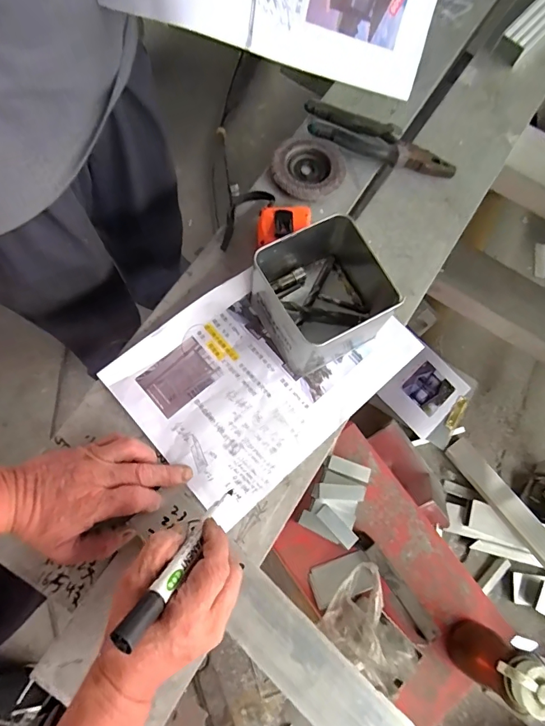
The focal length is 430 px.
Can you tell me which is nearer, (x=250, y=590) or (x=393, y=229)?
(x=250, y=590)

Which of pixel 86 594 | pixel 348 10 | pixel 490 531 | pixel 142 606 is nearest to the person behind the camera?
pixel 142 606

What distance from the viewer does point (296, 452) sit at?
43.7cm

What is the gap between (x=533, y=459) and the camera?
115.6 cm

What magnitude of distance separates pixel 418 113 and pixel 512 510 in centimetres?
97.3

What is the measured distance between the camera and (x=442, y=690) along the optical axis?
0.665 meters

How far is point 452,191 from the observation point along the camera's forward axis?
1.826ft

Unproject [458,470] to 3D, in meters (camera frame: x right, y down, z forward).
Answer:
(0.494, 0.285, 1.131)

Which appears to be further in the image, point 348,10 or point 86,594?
point 86,594

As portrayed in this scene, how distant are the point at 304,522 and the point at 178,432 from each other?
37.0 cm

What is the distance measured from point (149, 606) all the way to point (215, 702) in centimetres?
85.6

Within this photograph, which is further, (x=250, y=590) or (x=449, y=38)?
(x=449, y=38)

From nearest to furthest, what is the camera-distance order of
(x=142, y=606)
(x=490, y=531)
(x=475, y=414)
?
1. (x=142, y=606)
2. (x=490, y=531)
3. (x=475, y=414)

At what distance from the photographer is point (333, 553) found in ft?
2.353

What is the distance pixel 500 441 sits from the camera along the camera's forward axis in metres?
1.178

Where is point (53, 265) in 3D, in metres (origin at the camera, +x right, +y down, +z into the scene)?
(-0.253, -0.113, 0.492)

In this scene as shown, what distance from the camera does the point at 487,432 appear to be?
116.7 cm

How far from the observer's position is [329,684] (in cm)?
38.1

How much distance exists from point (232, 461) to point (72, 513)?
15.1 centimetres

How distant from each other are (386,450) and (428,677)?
49.1cm

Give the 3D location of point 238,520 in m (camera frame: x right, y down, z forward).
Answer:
(-0.034, 0.155, 0.417)

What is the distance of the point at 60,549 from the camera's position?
1.204 ft

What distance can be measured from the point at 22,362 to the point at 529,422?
1.400 m
